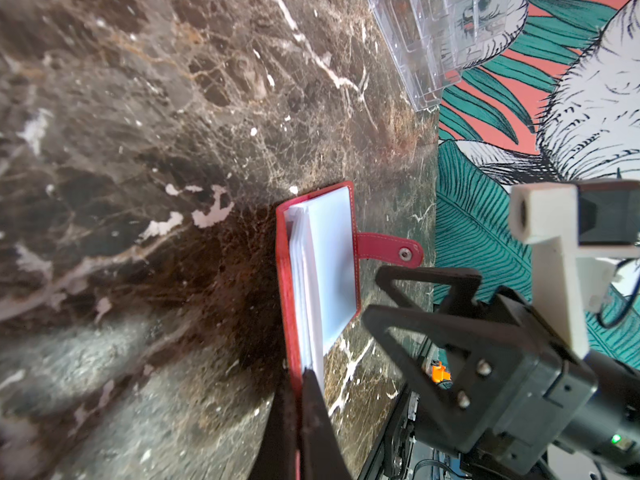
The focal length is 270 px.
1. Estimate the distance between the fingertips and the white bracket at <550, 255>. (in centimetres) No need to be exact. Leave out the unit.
16
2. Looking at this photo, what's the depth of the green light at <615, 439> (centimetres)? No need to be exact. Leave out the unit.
15
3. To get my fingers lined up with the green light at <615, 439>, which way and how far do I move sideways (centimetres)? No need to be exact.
right by 17
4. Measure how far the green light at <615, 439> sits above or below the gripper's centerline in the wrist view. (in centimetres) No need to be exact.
down by 7
